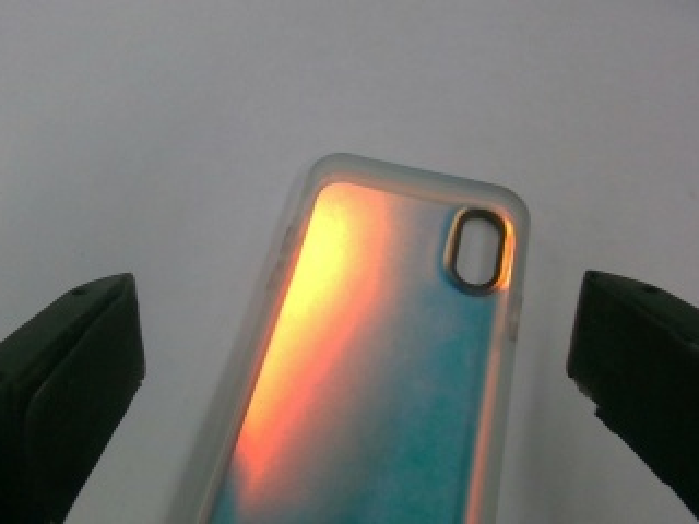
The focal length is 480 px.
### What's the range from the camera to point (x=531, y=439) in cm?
14

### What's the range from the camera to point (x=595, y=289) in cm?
8

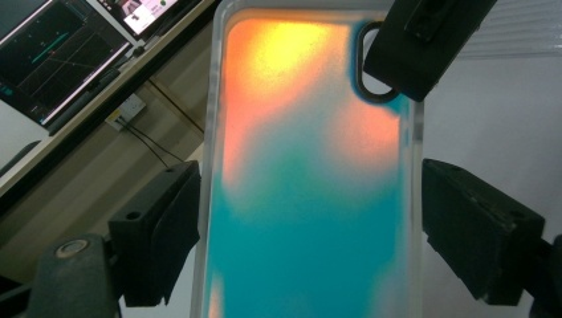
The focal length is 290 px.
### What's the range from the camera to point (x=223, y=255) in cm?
9

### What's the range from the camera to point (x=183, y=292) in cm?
25

